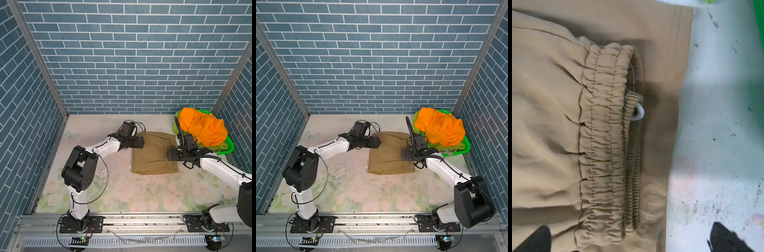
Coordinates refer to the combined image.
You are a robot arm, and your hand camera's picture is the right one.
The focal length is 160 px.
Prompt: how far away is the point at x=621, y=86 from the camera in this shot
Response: 147 mm

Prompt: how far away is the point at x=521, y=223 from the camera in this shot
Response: 139 mm

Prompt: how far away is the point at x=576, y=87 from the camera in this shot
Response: 148 mm

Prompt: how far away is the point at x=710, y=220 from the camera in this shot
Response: 171 mm

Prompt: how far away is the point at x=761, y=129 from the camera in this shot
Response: 185 mm

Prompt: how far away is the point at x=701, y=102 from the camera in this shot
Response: 193 mm

